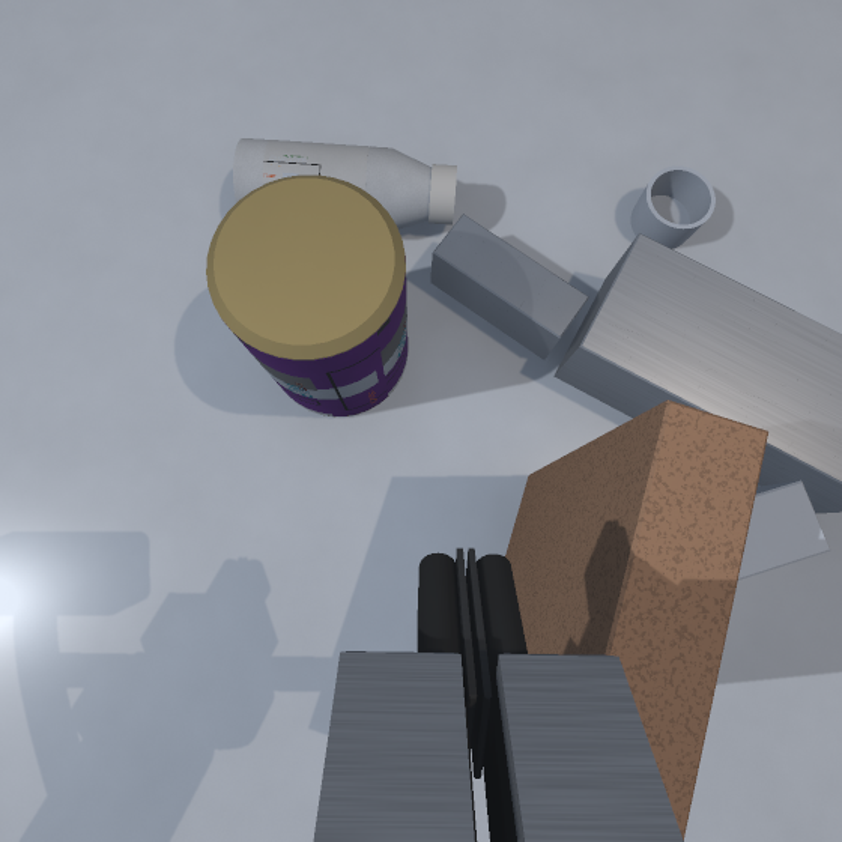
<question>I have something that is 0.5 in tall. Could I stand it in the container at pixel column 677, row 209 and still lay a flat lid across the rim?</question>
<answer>yes</answer>
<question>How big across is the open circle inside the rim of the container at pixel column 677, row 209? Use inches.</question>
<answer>1.3 in</answer>
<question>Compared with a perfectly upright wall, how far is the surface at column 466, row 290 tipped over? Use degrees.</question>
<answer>0 degrees</answer>
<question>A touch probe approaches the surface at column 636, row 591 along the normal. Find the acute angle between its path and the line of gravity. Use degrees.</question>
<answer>0 degrees</answer>
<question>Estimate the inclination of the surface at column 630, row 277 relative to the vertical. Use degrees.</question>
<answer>90 degrees</answer>
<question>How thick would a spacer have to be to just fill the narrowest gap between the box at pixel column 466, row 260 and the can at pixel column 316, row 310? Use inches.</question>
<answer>1.1 in</answer>
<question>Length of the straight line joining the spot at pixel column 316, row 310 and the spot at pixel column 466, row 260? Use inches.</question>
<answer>4.4 in</answer>
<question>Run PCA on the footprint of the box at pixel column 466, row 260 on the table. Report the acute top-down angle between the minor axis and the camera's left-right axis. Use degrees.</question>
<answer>58 degrees</answer>
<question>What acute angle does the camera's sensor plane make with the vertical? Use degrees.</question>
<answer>79 degrees</answer>
